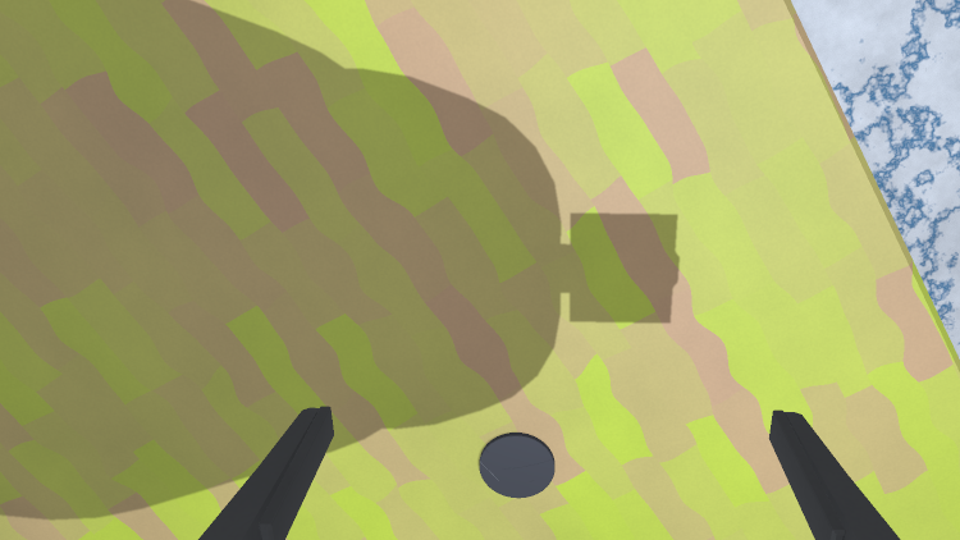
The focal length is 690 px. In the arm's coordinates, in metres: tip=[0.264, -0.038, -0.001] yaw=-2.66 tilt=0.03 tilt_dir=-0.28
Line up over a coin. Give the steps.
Coin: pixel (517, 465)
Going straight down, the gripper lands at: (557, 272)
Offset right in the picture ≈ -0.011 m
Offset up in the picture ≈ -0.065 m
Picture right, in the arm's axes = (cos(yaw), sin(yaw)) = (cos(-2.66), sin(-2.66)) = (-0.886, -0.463)
Picture up, in the arm's axes = (-sin(yaw), cos(yaw)) = (0.463, -0.886)
Move = offset right × picture right + offset up × picture up = -0.011 × (-0.886, -0.463) + (-0.065) × (0.463, -0.886) = (-0.020, 0.063) m
Target = tip + move = (0.264, -0.038) + (-0.020, 0.063) = (0.244, 0.025) m
Distance to move = √((-0.020)² + 0.063²) = 0.066 m
Already lined up (within 0.02 m)? 0.066 ≥ 0.02, so no
